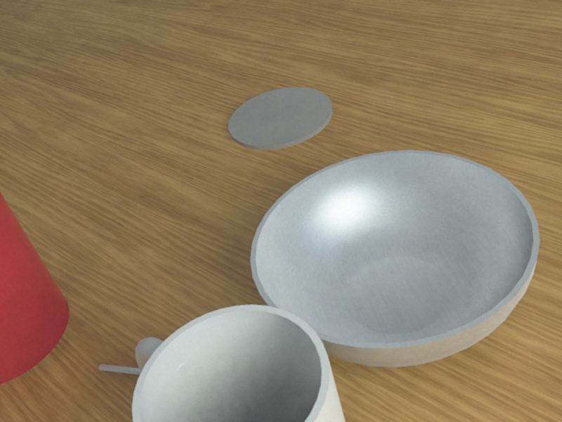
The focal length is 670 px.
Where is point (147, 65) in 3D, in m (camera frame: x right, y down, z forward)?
(-0.143, -0.157, 0.716)

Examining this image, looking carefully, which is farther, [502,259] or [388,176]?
[388,176]

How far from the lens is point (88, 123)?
2.107 feet

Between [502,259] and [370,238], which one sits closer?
[502,259]

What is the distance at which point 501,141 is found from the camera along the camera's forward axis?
0.486 m

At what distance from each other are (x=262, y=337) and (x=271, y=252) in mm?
109

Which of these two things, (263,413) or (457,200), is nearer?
(263,413)

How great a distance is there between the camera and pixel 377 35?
655 millimetres

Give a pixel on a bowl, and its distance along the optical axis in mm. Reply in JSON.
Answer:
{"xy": [397, 255], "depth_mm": 413}

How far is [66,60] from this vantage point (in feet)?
2.538

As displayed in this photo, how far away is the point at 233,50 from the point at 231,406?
0.463m

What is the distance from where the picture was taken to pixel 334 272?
0.412 m

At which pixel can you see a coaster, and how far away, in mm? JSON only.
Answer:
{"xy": [280, 118], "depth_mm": 567}

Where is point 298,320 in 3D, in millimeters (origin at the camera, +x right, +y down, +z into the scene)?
(7, 44, 267)

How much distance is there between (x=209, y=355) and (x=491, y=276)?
6.79 inches

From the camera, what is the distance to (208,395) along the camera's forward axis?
302 millimetres

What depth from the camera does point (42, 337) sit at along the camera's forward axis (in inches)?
16.21

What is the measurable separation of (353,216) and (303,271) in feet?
0.169

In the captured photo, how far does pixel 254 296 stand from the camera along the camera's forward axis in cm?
41.9
